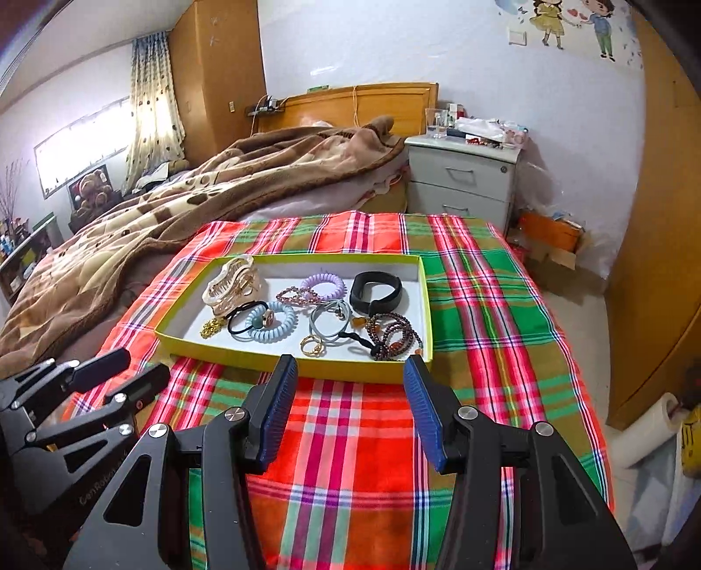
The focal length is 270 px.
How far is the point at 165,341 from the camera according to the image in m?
0.239

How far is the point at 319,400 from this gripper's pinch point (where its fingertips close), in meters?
0.100

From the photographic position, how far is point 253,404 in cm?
8.4

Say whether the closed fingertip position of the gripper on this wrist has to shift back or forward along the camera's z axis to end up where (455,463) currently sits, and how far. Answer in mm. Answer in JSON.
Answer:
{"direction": "back", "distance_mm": 66}

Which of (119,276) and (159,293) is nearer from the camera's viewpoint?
(159,293)

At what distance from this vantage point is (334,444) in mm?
179

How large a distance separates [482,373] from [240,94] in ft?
7.648

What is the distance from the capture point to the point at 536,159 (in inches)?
36.20

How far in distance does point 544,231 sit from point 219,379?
3.915ft

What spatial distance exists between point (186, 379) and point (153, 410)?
0.052m

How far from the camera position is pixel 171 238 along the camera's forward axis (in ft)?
1.767

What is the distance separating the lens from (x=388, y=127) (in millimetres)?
973

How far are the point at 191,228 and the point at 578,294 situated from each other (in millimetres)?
1552

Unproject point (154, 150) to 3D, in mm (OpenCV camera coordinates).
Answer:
(-1826, -1353, 1768)

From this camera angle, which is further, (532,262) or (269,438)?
(532,262)

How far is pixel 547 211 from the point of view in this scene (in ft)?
2.877

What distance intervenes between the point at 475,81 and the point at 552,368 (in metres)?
1.373

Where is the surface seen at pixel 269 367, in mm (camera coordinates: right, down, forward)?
(-70, 64, 224)

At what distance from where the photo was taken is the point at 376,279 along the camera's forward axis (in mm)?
314

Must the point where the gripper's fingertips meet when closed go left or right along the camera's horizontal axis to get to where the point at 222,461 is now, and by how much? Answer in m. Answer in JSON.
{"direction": "left", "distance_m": 0.035}

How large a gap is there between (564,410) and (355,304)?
234mm

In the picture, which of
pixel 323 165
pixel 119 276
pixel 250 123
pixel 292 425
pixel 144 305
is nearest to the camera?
pixel 292 425

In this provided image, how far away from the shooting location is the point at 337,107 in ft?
4.393

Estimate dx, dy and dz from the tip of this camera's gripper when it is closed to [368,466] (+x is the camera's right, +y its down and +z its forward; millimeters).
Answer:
(13, 85, 34)

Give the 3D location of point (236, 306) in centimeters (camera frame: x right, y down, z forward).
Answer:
(-12.9, 1.4, 29.0)

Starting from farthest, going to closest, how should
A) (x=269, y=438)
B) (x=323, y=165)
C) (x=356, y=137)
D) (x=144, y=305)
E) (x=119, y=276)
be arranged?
(x=356, y=137)
(x=323, y=165)
(x=119, y=276)
(x=144, y=305)
(x=269, y=438)
